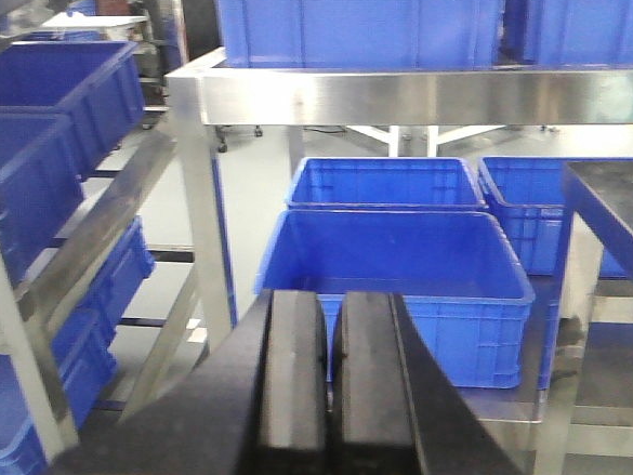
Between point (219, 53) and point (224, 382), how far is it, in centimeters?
70.3 centimeters or so.
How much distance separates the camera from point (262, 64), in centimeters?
64.3 centimeters.
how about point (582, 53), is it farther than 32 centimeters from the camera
Yes
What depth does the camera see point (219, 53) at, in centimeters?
71.7 centimeters, roughly.
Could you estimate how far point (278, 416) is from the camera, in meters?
I'd say 0.079 meters.
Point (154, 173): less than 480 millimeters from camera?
No
